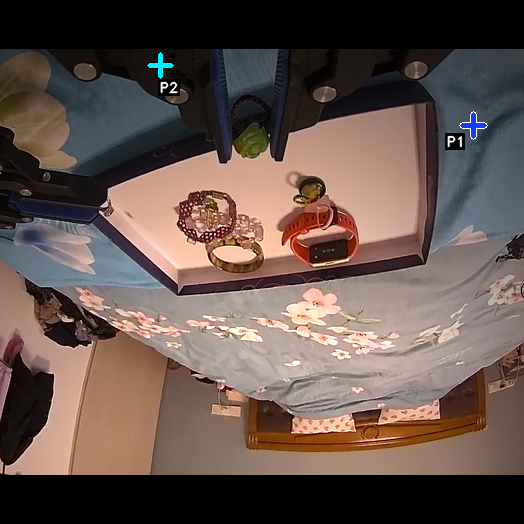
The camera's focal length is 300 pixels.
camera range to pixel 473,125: 17 cm
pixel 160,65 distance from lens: 6 cm
